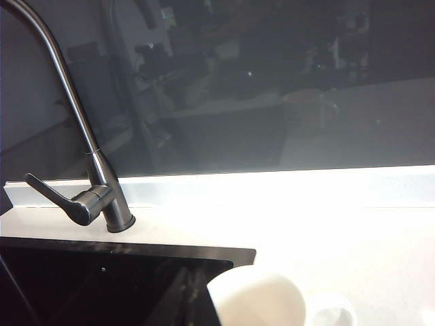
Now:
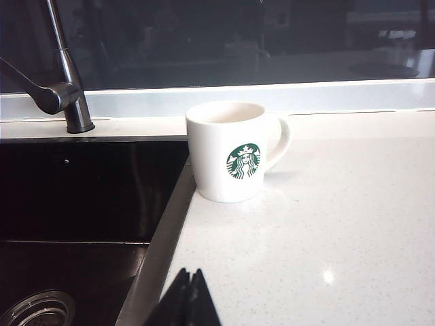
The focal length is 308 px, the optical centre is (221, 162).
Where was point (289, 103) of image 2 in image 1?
[361, 193]
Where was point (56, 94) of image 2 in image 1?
[84, 207]
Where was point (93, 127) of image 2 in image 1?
[133, 222]
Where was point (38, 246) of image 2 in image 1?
out of view
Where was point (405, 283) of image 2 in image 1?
out of view
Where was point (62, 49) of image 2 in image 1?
[93, 151]
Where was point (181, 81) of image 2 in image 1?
[223, 166]
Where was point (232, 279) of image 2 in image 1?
out of view
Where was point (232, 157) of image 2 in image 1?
out of view
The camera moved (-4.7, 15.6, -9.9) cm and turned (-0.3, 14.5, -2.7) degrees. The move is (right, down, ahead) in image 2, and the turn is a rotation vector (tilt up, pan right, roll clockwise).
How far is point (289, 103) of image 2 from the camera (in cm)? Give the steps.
Match in image 1: (361, 193)
Lens distortion: small
Corrected for the turn = (361, 193) rotated by (0.3, -14.5, 2.7) degrees = (274, 193)
Shift in y = 193 - 103 = 90 px
Pixels from centre = 193 - 162 = 31 px
Depth = (focal length × move down - pixels from centre × move ahead) / shift = (308 × 15.6 - 31 × (-9.9)) / 90 = (4804.8 - (-306.9)) / 90 = 5111.7 / 90 = 56.8 cm
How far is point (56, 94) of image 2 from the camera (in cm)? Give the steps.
Match in image 1: (84, 207)
Lens distortion: small
Corrected for the turn = (84, 207) rotated by (0.3, -14.5, 2.7) degrees = (-26, 203)
Shift in y = 203 - 94 = 109 px
Pixels from centre = 203 - 162 = 41 px
Depth = (focal length × move down - pixels from centre × move ahead) / shift = (308 × 15.6 - 41 × (-9.9)) / 109 = (4804.8 - (-405.9)) / 109 = 5210.7 / 109 = 47.8 cm
